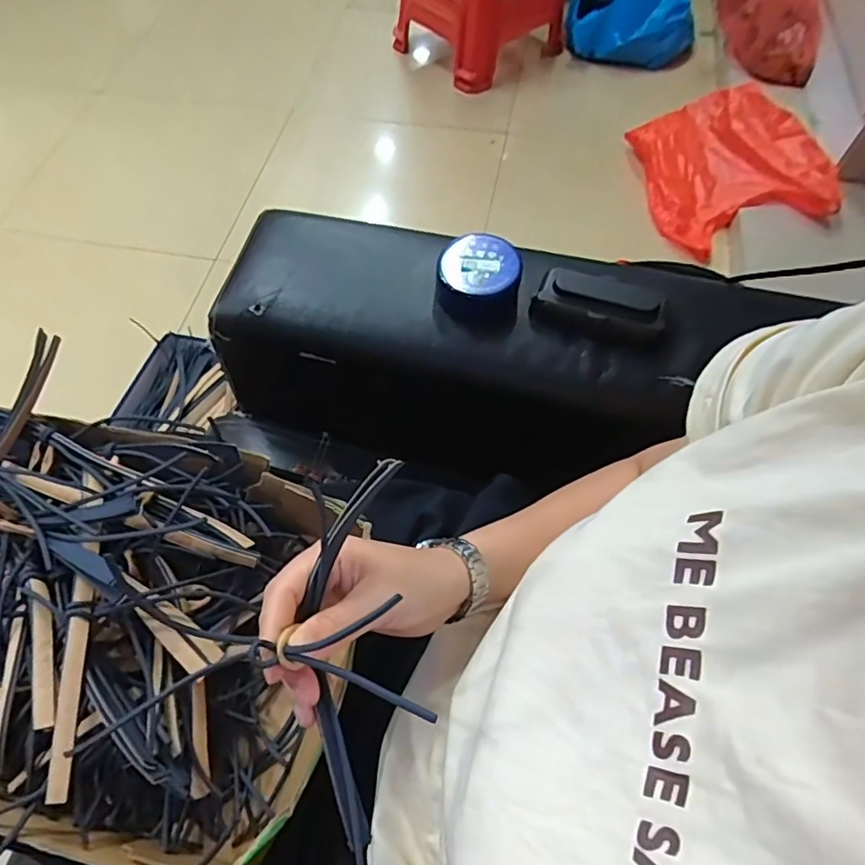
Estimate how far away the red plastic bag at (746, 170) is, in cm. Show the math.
Edges: (652, 223), (833, 162)
Actual size: about 40.1 cm
Size in the image = sqrt((833 - 652)^2 + (223 - 162)^2) = 191 px
Focal length: about 570 px
Distance = focal length * actual size / size in the image = 570 * 40.1 / 191 = 119.7 cm
